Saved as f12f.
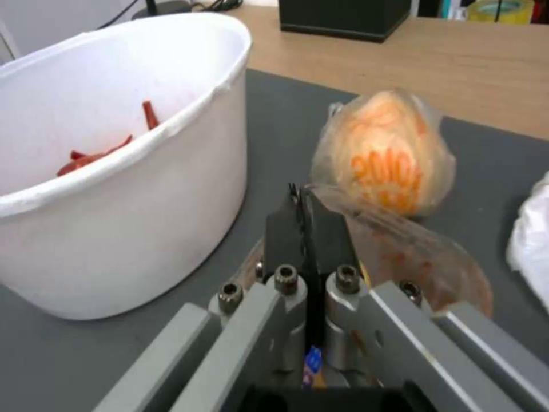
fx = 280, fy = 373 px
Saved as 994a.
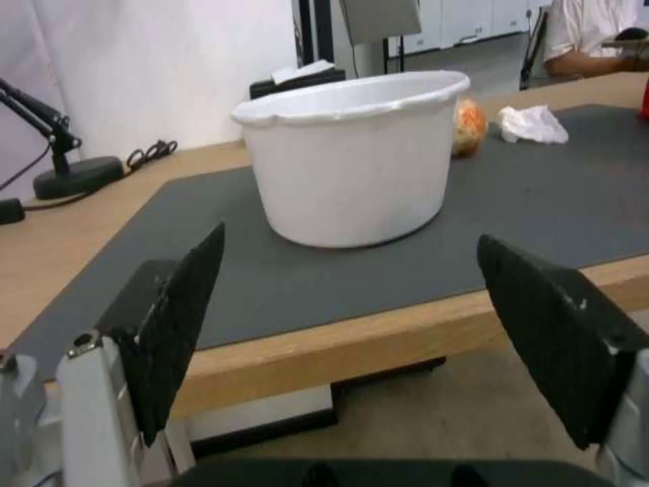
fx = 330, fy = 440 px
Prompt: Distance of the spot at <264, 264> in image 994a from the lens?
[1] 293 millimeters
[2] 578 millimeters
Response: [1]

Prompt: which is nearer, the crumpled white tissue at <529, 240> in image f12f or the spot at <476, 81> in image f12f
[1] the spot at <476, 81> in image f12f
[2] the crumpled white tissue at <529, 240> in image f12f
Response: [2]

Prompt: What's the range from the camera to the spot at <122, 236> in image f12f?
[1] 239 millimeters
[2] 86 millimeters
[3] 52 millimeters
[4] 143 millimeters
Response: [4]

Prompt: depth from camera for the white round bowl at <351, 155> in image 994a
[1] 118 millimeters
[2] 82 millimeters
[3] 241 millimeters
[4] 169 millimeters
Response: [3]

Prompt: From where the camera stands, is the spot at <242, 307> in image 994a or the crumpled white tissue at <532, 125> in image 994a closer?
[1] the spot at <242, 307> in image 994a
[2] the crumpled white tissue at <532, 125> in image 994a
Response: [1]

